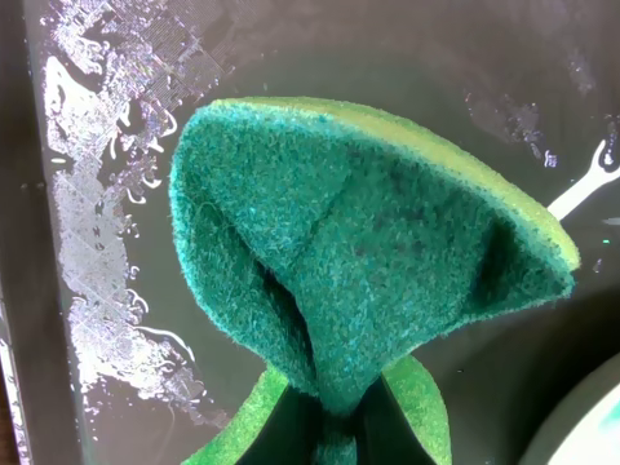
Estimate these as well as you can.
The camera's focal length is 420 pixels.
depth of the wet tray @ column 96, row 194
144 millimeters.
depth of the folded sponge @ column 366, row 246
67 millimeters.
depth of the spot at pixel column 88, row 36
131 millimeters.
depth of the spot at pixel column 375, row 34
134 millimeters.
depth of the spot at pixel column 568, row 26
135 millimeters.
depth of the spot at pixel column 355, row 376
72 millimeters.
